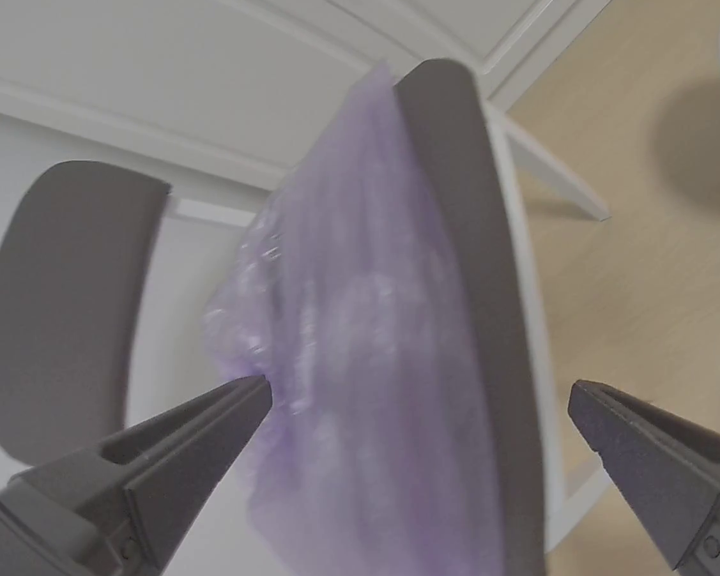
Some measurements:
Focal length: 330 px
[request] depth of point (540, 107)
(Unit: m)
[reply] 0.564 m
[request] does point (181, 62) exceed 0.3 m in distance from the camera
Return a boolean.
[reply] true
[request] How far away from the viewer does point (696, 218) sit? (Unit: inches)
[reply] 12.8 in
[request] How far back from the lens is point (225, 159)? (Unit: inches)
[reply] 23.8 in
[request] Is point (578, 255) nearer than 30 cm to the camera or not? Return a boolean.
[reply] false
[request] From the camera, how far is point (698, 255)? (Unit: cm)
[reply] 32.5 cm
